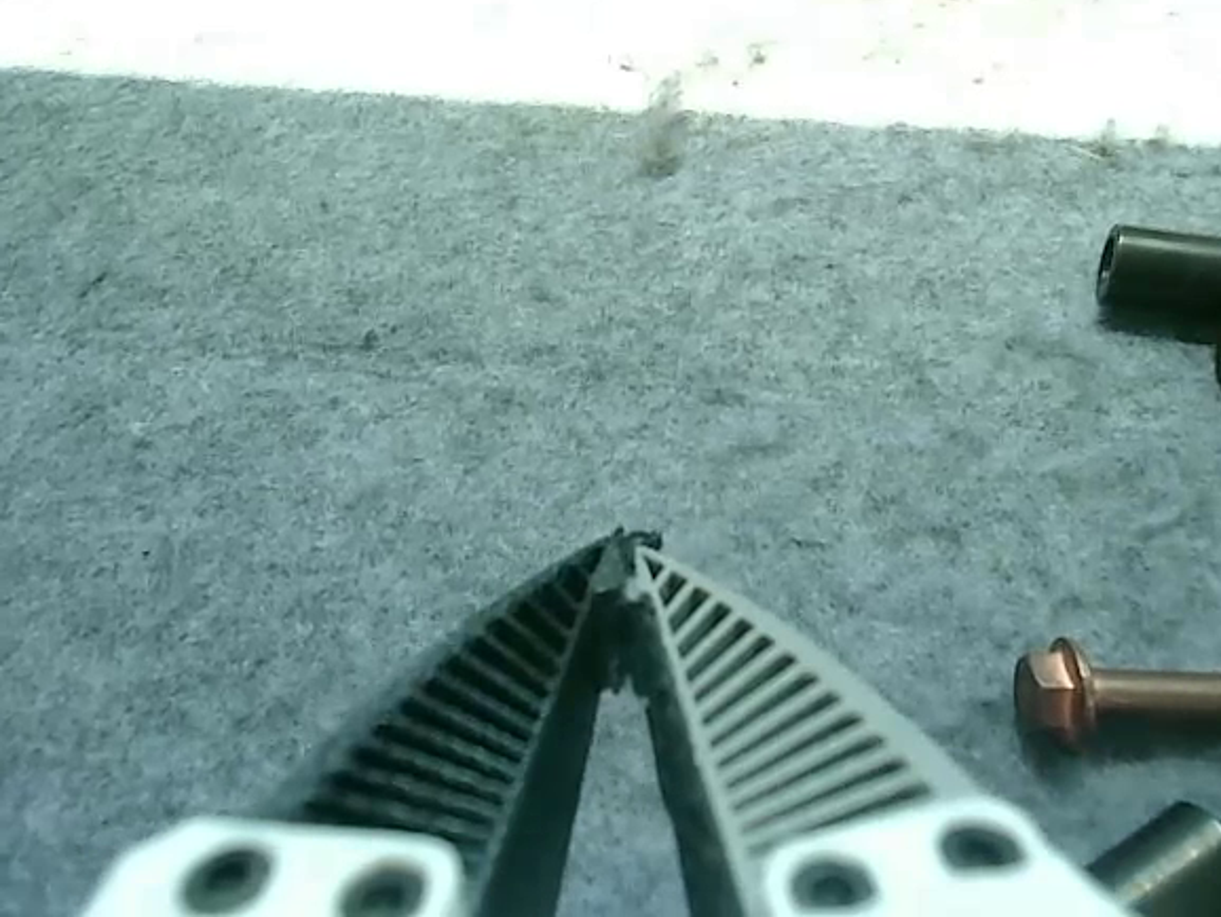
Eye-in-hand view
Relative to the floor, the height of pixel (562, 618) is 3.3 in.
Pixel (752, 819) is 4.2 in above the floor.
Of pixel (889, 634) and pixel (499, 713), pixel (499, 713) is higher.
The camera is 7.6 in above the floor.
